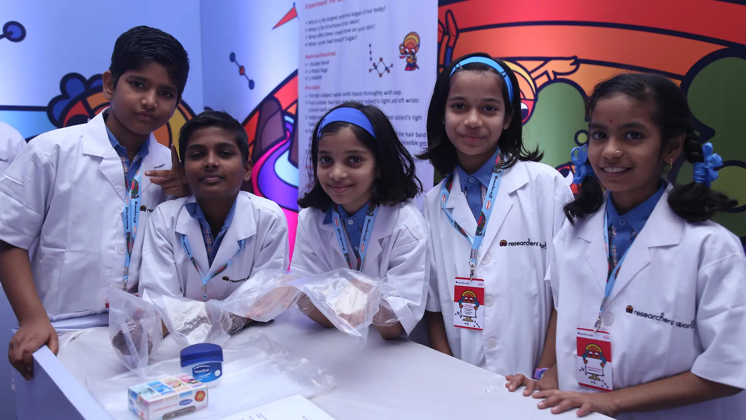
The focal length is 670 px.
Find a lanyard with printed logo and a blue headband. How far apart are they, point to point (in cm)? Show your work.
Lanyard with printed logo: at (482, 216), depth: about 130.9 cm
Blue headband: at (488, 63), depth: about 130.9 cm
Difference across the image: about 30.0 cm
Depth difference = 130.9 - 130.9 = 0.0 cm
Straight-line distance = sqrt(difference across the image^2 + depth difference^2) = sqrt(30.0^2 + 0.0^2) = 30.0 cm
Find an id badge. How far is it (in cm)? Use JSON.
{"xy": [594, 359], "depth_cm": 108.7}
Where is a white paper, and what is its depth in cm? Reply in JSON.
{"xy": [283, 411], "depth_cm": 92.7}
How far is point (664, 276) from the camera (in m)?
1.04
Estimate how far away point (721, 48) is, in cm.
151.2
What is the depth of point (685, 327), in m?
1.02
